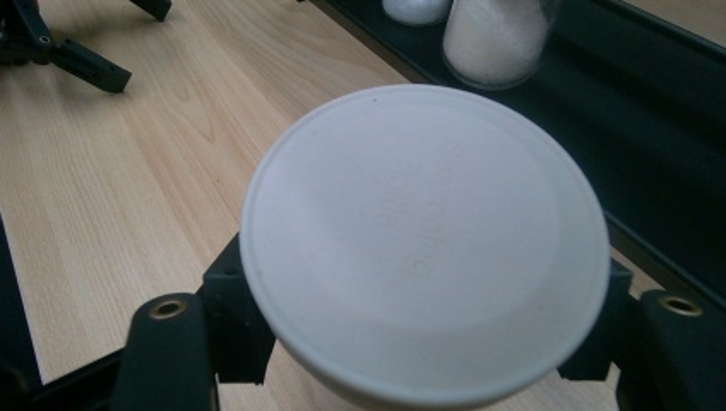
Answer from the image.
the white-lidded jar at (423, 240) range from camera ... 7.0 cm.
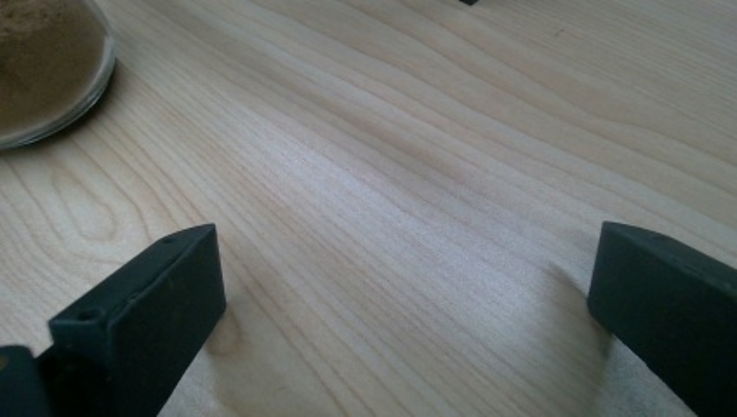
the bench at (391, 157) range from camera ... 9.4 cm.
